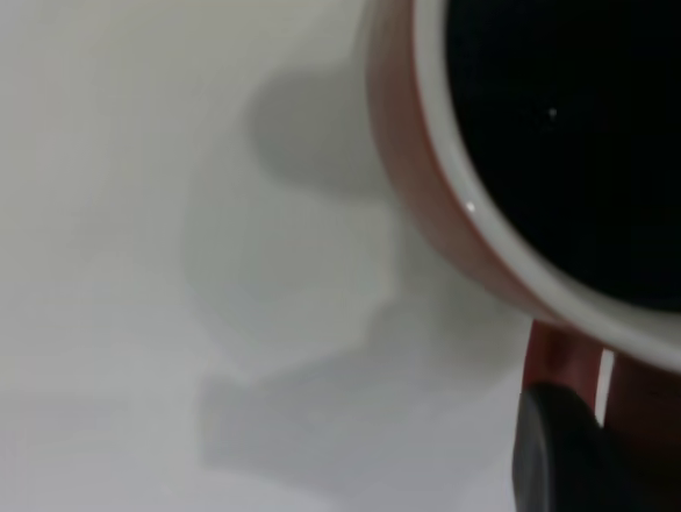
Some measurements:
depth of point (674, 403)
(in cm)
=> 11.4 centimetres
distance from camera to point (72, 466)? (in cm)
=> 20.1 centimetres
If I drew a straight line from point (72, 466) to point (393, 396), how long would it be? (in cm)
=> 9.3 centimetres
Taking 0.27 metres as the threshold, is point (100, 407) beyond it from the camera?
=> nope
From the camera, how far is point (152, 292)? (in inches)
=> 7.6 inches
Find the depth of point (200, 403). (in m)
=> 0.195 metres
